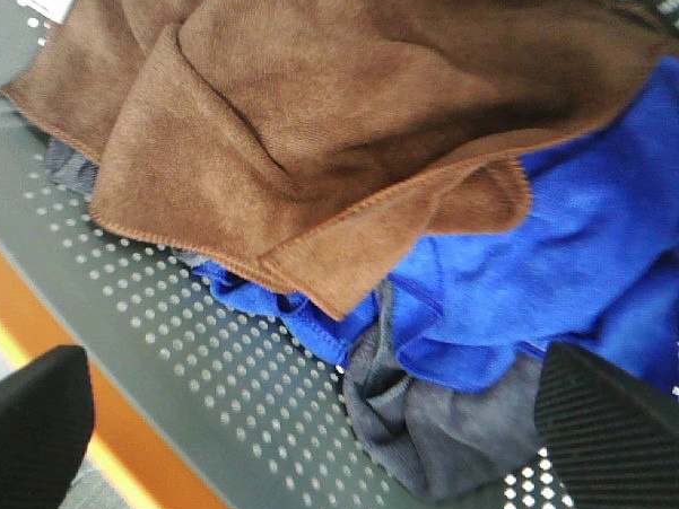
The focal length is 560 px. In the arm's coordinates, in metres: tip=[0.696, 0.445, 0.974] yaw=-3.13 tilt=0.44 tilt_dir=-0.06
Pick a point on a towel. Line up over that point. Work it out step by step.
Towel: pixel (329, 114)
Where the gripper would land: (457, 206)
Error right in the image ≈ -0.056 m
Error up in the image ≈ 0.041 m
Image right, in the arm's axes = (cos(yaw), sin(yaw)) = (cos(-3.13), sin(-3.13)) = (-1.000, -0.012)
Image up, in the arm's axes = (-sin(yaw), cos(yaw)) = (0.012, -1.000)
Move = error right × image right + error up × image up = -0.056 × (-1.000, -0.012) + 0.041 × (0.012, -1.000) = (0.056, -0.040) m
Goal = tip + move = (0.696, 0.445) + (0.056, -0.040) = (0.752, 0.405) m
Length of the move = √(0.056² + (-0.040)²) = 0.069 m
Lined up before the move (within 0.02 m)? 0.069 ≥ 0.02, so no
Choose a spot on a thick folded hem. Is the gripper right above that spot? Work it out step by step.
Thick folded hem: pixel (431, 194)
Where the gripper would land: (457, 206)
Error right in the image ≈ -0.008 m
Error up in the image ≈ 0.010 m
Image right, in the arm's axes = (cos(yaw), sin(yaw)) = (cos(-3.13), sin(-3.13)) = (-1.000, -0.012)
Image up, in the arm's axes = (-sin(yaw), cos(yaw)) = (0.012, -1.000)
Move = error right × image right + error up × image up = -0.008 × (-1.000, -0.012) + 0.010 × (0.012, -1.000) = (0.008, -0.010) m
Goal = tip + move = (0.696, 0.445) + (0.008, -0.010) = (0.704, 0.435) m
Length of the move = √(0.008² + (-0.010)²) = 0.013 m
Lined up (within 0.02 m)? 0.013 < 0.02, so yes
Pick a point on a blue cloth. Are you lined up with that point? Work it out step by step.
Blue cloth: pixel (589, 239)
Where the gripper would land: (457, 206)
Error right in the image ≈ 0.056 m
Error up in the image ≈ -0.009 m
Image right, in the arm's axes = (cos(yaw), sin(yaw)) = (cos(-3.13), sin(-3.13)) = (-1.000, -0.012)
Image up, in the arm's axes = (-sin(yaw), cos(yaw)) = (0.012, -1.000)
Move = error right × image right + error up × image up = 0.056 × (-1.000, -0.012) + (-0.009) × (0.012, -1.000) = (-0.056, 0.008) m
Goal = tip + move = (0.696, 0.445) + (-0.056, 0.008) = (0.640, 0.453) m
Length of the move = √((-0.056)² + 0.008²) = 0.057 m
Lined up (within 0.02 m)? 0.057 ≥ 0.02, so no
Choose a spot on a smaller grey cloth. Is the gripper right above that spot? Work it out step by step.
Smaller grey cloth: pixel (431, 431)
Where the gripper would land: (457, 206)
Error right in the image ≈ 0.000 m
Error up in the image ≈ -0.119 m
Image right, in the arm's axes = (cos(yaw), sin(yaw)) = (cos(-3.13), sin(-3.13)) = (-1.000, -0.012)
Image up, in the arm's axes = (-sin(yaw), cos(yaw)) = (0.012, -1.000)
Move = error right × image right + error up × image up = 0.000 × (-1.000, -0.012) + (-0.119) × (0.012, -1.000) = (-0.001, 0.119) m
Goal = tip + move = (0.696, 0.445) + (-0.001, 0.119) = (0.695, 0.564) m
Length of the move = √((-0.001)² + 0.119²) = 0.119 m
Lined up (within 0.02 m)? 0.119 ≥ 0.02, so no
